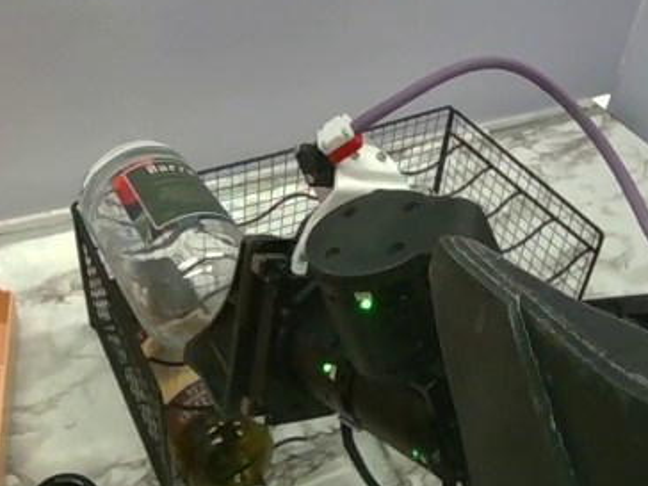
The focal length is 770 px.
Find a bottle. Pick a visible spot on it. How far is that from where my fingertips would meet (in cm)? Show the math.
Where the fingertips would meet: at (209, 255), depth ≈ 14.9 cm
Bottle: at (164, 232), depth ≈ 50.9 cm
Ahead = object depth - fingertip depth = 50.9 - 14.9 = 36.0 cm
Right of the fingertips ≈ -4.7 cm
Down from the fingertips ≈ 3.1 cm
Total distance = sqrt(ahead^2 + right^2 + down^2) = sqrt(36.0^2 + (-4.7)^2 + 3.1^2) = 36.4 cm
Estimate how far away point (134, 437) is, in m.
0.608
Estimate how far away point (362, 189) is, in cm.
39.3
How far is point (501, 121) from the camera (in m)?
0.986
